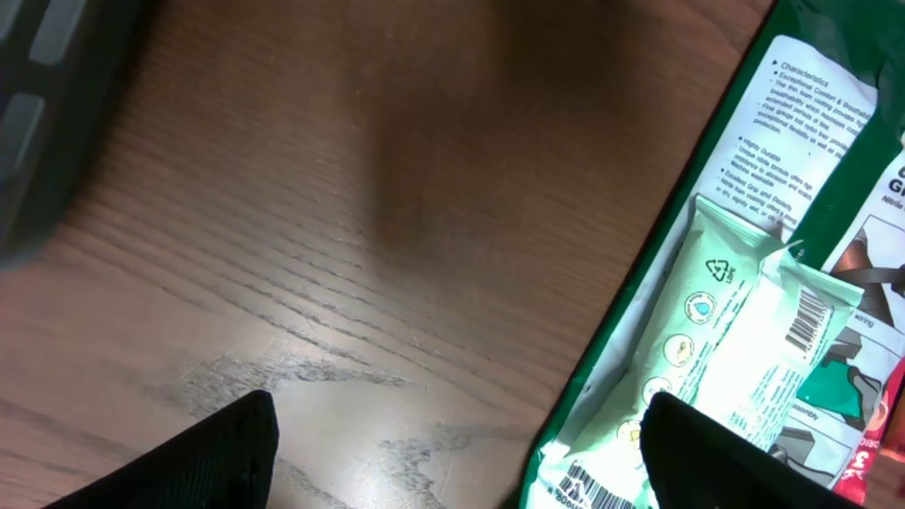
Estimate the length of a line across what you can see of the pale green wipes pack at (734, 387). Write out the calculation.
Physical span ≈ 6.9 cm
Edges: (642, 336), (785, 416)
Span in pixels = sqrt((785 - 642)^2 + (416 - 336)^2) = 164 px
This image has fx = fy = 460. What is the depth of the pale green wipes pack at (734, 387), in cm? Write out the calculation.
Distance from the camera = focal length * physical span / span in pixels = 460 * 6.9 / 164 = 19.4 cm
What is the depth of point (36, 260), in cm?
18.2
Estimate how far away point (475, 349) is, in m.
0.206
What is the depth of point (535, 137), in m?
0.196
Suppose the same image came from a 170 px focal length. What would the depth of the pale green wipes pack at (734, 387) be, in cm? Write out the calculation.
Distance from the camera = focal length * physical span / span in pixels = 170 * 6.9 / 164 = 7.2 cm
